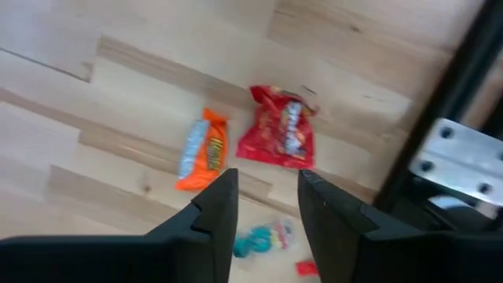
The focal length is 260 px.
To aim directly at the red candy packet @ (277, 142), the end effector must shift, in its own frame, down.
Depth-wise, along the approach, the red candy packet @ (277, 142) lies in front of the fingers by 10.5 cm.
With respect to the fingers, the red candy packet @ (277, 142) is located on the right.
